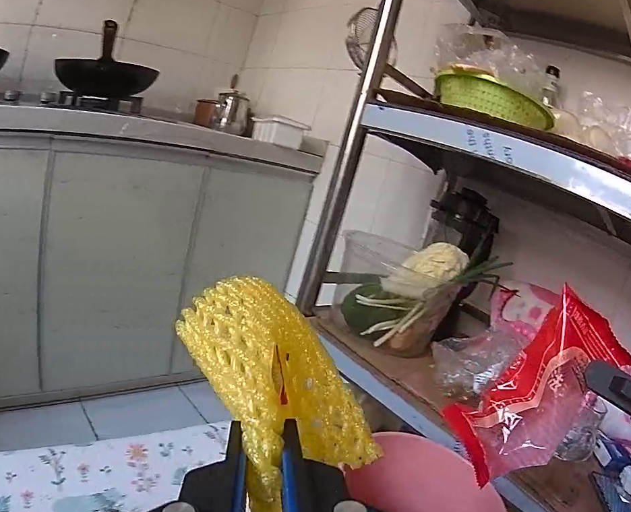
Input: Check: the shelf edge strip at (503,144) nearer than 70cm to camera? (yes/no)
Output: yes
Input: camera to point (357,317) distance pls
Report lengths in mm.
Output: 669mm
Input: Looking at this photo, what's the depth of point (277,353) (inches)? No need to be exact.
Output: 5in
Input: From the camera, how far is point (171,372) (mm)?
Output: 1166mm
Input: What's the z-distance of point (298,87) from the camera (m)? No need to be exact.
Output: 1.35m
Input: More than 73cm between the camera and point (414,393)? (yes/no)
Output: no
